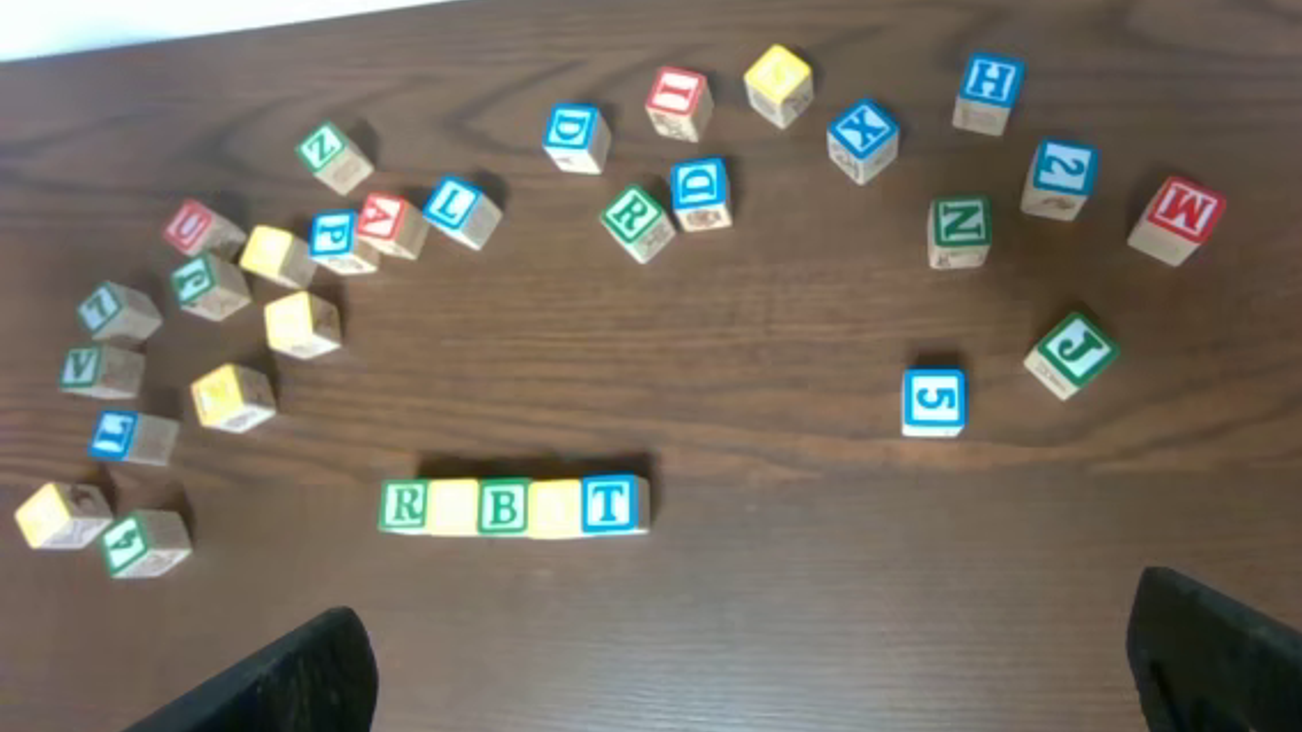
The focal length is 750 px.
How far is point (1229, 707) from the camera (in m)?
0.077
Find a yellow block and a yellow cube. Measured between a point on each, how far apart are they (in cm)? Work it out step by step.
Yellow block: at (554, 494), depth ≈ 40.6 cm
Yellow cube: at (233, 395), depth ≈ 45.8 cm
Difference in the image plane ≈ 21.8 cm
Depth difference = 45.8 - 40.6 = 5.2 cm
Distance = √(difference in the image plane² + depth difference²) = √(21.8² + 5.2²) = 22.4 cm
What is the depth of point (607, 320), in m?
0.458
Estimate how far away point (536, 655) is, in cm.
41.8
